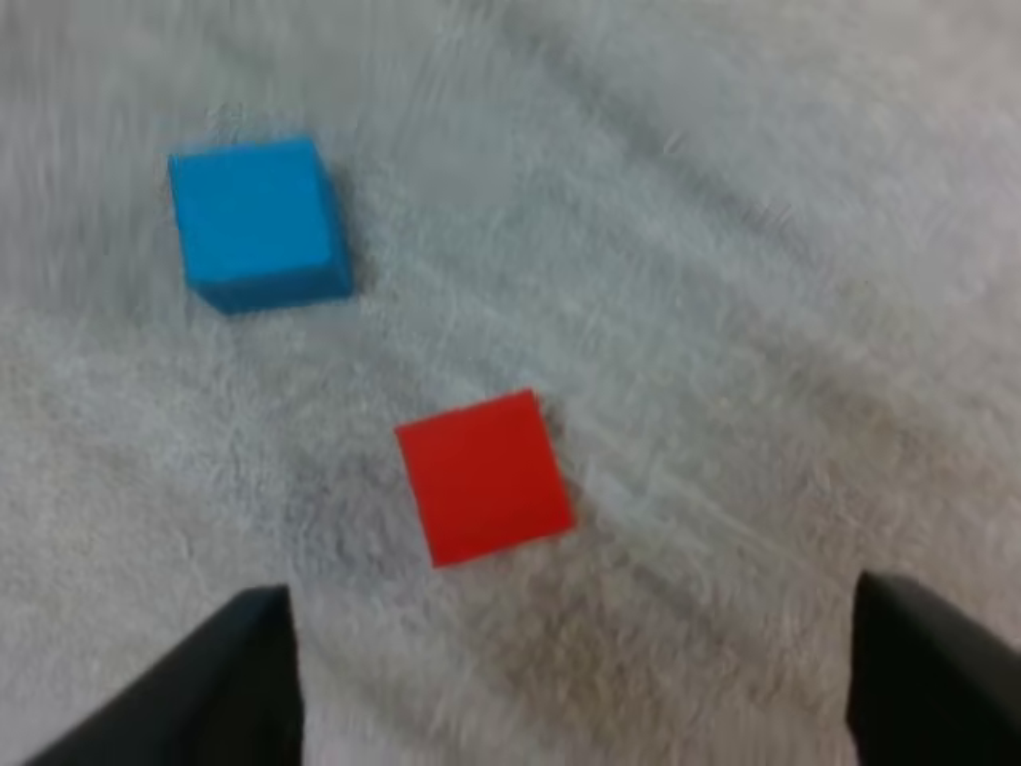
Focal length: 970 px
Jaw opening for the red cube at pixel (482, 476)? 4.1 centimeters
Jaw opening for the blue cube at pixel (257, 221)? 4.8 centimeters
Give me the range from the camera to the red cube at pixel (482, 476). 28.1 centimeters
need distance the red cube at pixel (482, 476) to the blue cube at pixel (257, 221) 9.4 centimeters
